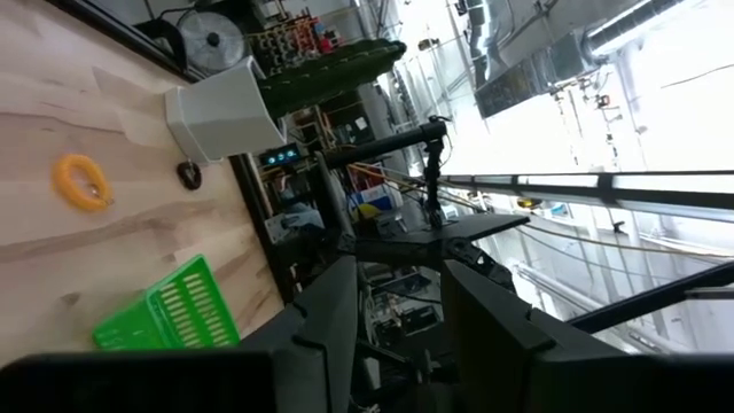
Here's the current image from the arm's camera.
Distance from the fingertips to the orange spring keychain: 351mm.
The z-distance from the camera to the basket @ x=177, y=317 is 378mm.
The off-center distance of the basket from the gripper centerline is 209mm left.
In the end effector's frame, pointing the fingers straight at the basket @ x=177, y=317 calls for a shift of 209mm left and 177mm down.
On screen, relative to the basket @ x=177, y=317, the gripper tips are higher.
